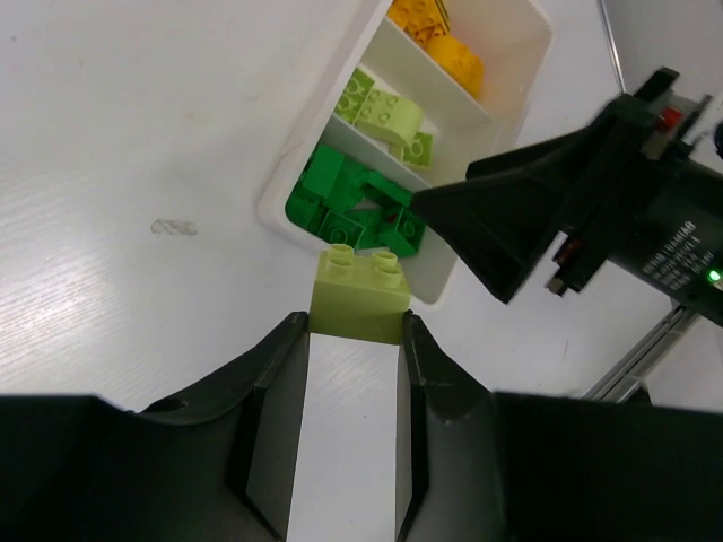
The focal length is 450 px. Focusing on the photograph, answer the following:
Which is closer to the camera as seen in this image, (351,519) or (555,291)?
(555,291)

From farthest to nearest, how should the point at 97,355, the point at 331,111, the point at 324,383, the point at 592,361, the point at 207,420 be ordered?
the point at 592,361, the point at 324,383, the point at 97,355, the point at 331,111, the point at 207,420

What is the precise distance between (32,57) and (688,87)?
68.8 centimetres

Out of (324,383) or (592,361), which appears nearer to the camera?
(324,383)

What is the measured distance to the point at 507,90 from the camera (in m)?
0.375

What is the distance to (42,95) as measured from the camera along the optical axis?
0.915 feet

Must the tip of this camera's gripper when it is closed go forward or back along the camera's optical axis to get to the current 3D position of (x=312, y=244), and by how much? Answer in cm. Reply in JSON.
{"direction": "forward", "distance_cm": 12.2}

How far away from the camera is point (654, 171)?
6.77 inches

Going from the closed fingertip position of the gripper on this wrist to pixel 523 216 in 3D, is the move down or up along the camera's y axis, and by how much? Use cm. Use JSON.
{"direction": "up", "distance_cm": 4.4}

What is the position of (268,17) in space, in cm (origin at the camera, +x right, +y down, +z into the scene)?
(-7.3, -20.1, 34.3)

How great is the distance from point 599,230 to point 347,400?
0.264 m

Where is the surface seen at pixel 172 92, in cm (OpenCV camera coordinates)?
(-13.5, -13.1, 31.4)

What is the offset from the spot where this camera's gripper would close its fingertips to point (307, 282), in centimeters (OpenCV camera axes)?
(-3.8, -1.0, 22.0)

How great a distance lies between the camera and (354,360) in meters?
0.393

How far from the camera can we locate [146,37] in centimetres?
30.5

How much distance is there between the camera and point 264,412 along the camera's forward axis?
0.303ft

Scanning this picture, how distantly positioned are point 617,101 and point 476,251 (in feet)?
0.306

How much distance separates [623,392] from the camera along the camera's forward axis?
57.7cm

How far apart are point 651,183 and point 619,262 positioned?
0.045 meters

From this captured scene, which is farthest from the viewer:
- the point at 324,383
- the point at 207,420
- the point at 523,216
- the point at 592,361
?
the point at 592,361

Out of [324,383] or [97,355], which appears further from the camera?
[324,383]

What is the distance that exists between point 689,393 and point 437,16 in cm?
64.8

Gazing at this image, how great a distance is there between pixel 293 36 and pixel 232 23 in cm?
4.8

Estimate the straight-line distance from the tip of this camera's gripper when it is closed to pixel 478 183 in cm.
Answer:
10.8

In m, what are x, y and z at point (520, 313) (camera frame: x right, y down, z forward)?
(0.175, 0.042, 0.488)

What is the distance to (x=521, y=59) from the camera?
0.378m

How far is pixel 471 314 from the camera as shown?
45.5cm
